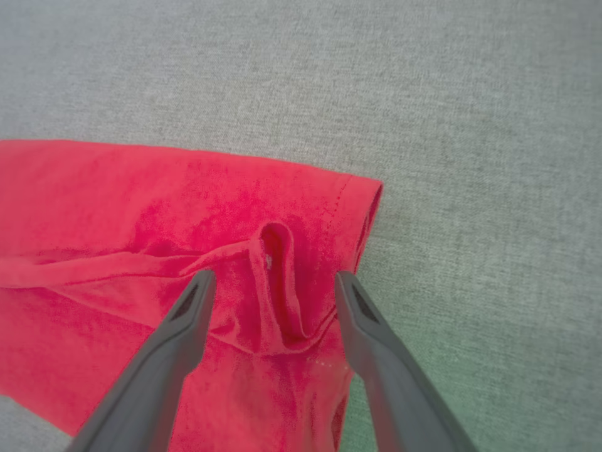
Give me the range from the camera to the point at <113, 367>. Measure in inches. 5.2 inches.
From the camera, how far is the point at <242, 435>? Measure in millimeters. 117 millimeters.
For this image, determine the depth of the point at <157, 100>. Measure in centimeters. 17.5 centimeters.
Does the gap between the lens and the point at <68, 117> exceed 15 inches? No.
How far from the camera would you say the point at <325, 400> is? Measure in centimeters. 11.0 centimeters.
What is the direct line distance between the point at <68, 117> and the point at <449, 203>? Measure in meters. 0.225 meters.
